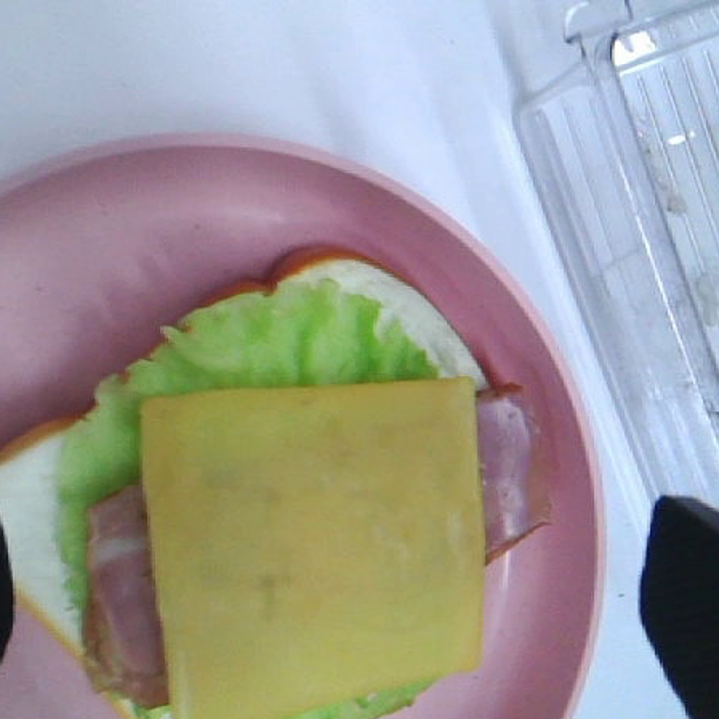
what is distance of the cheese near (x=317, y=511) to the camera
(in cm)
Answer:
Around 18.9 centimeters.
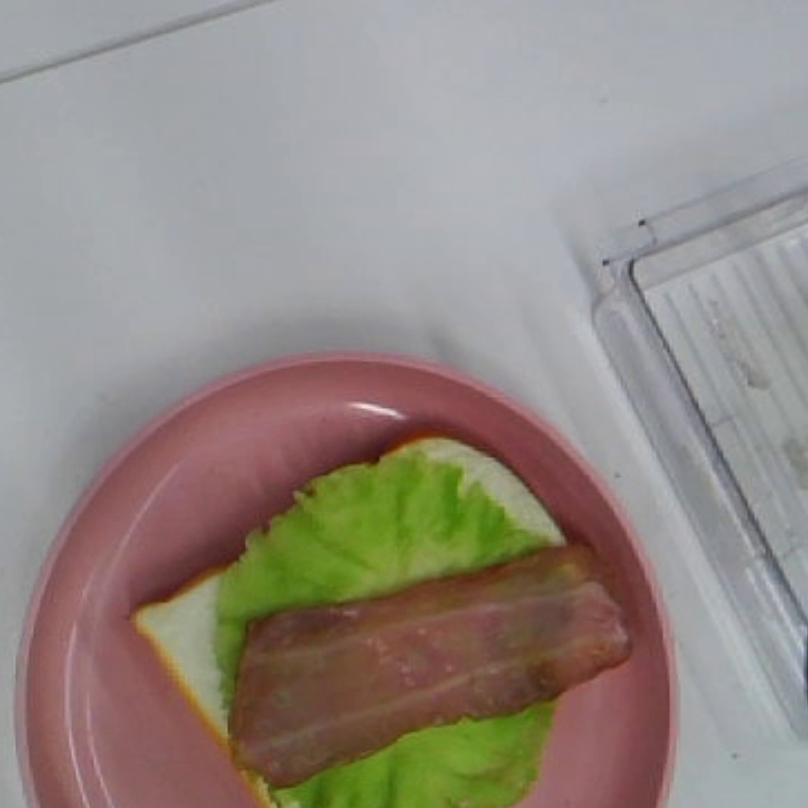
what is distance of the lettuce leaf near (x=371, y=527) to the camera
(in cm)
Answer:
Around 36.1 centimeters.
